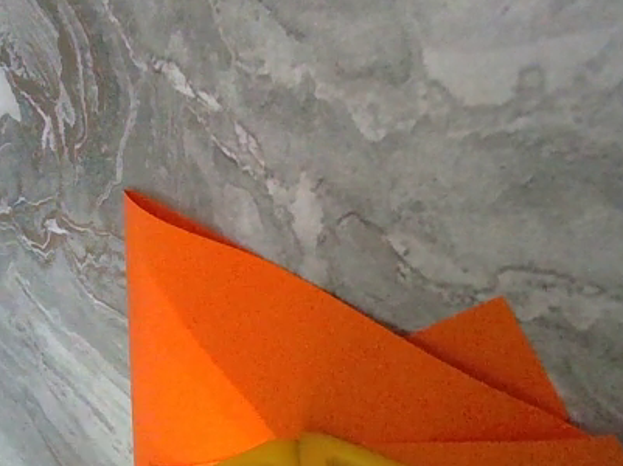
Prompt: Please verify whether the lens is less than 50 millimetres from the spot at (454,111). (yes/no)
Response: No

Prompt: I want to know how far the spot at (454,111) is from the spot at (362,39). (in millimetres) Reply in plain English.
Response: Between the spot at (454,111) and the spot at (362,39), the distance is 14 millimetres.

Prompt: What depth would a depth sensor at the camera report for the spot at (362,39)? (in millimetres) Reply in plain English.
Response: The spot at (362,39) lies at roughly 69 millimetres from the camera.

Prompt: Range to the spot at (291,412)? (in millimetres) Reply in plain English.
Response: In this image, the depth of the spot at (291,412) is roughly 93 millimetres.

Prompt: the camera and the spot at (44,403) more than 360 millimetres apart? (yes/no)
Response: No

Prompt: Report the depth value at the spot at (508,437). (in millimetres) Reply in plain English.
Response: From where the picture was taken, the spot at (508,437) is about 68 millimetres away.

